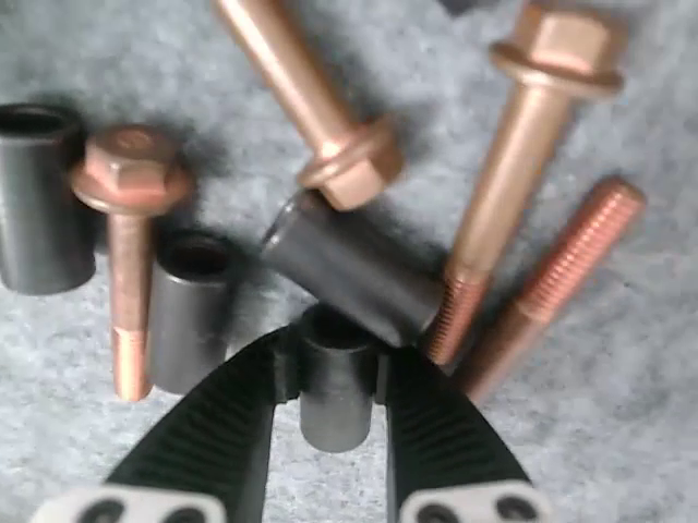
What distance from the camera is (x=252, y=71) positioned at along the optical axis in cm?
8.7

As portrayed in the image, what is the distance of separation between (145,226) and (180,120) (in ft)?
0.07

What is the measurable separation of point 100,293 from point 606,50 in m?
0.12

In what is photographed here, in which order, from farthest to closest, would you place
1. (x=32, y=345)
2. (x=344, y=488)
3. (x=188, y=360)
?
1. (x=344, y=488)
2. (x=32, y=345)
3. (x=188, y=360)

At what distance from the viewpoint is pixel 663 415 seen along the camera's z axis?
124 mm

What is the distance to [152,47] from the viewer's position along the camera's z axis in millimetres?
86

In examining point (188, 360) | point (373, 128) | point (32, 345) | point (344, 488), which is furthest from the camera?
point (344, 488)

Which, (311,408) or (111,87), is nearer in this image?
(111,87)

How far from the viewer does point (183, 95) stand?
0.09 metres

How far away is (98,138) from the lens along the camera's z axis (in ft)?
0.28

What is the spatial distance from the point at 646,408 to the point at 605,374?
17 mm

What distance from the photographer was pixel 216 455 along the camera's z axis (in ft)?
0.28

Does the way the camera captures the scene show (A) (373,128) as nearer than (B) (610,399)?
Yes

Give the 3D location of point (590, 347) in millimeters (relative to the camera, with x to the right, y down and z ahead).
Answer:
(53, 20, 114)

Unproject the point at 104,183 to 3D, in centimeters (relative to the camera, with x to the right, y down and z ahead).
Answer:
(-4.4, -1.4, 8.5)

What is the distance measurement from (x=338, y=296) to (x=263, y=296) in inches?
1.16

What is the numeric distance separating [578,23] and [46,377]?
0.15 m

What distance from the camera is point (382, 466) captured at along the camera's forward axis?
0.15 metres

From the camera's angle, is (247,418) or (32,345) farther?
(32,345)

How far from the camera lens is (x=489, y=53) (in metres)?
0.07

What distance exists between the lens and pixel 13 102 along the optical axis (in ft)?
0.31

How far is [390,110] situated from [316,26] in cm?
1.9

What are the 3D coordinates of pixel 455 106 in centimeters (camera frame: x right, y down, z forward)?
(1.7, -2.8, 8.7)
